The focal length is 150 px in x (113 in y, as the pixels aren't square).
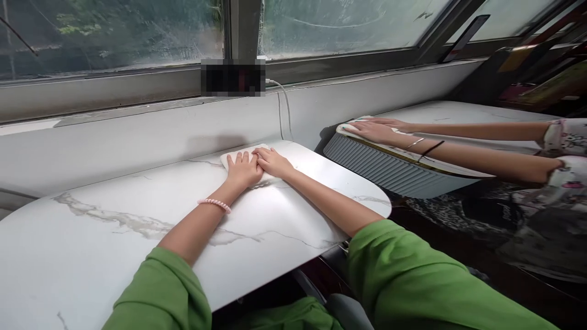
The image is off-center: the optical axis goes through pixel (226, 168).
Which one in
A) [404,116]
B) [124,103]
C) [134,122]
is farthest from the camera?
[404,116]

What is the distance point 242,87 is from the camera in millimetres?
463

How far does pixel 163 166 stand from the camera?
44.4 centimetres

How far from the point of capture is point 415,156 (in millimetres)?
425

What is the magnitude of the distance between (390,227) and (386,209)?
144 millimetres

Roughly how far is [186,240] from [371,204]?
38.1 centimetres

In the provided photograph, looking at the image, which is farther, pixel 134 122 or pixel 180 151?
pixel 180 151

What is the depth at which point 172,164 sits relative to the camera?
1.473 feet

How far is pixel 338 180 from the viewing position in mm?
362

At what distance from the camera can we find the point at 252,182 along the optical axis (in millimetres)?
338

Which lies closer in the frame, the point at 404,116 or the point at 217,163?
the point at 217,163

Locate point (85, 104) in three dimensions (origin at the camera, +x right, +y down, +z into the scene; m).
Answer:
(-0.342, -0.205, 0.355)

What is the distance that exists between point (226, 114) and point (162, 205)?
33.9 cm

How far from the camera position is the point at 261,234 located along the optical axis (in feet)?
0.874

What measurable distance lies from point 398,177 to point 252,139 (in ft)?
1.626

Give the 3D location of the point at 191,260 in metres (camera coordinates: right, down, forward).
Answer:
(-0.053, 0.186, 0.222)

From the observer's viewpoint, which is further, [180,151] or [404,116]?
[404,116]

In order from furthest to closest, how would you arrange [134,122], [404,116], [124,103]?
1. [404,116]
2. [124,103]
3. [134,122]

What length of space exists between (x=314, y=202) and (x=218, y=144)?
33.1cm

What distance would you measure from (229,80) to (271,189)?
460 mm

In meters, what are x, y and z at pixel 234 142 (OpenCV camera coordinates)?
(0.025, -0.116, 0.489)

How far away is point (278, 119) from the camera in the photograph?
48.1cm

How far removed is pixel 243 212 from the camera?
0.304m
